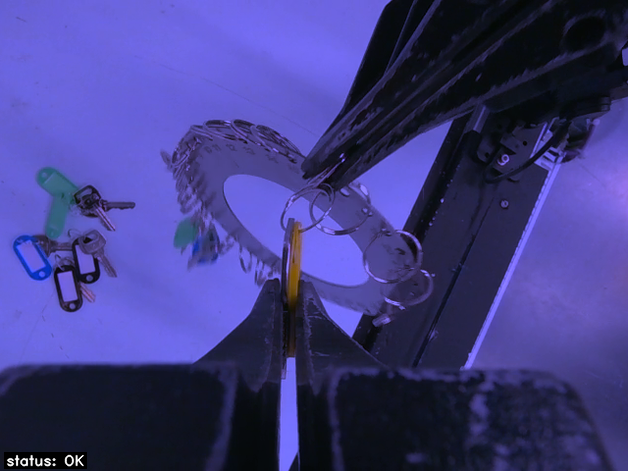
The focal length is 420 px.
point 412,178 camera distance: 51.7cm
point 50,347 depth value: 41.5cm
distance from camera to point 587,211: 57.3cm
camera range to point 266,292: 12.6cm
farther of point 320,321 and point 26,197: point 26,197
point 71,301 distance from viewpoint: 41.9cm
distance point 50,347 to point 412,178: 44.1cm
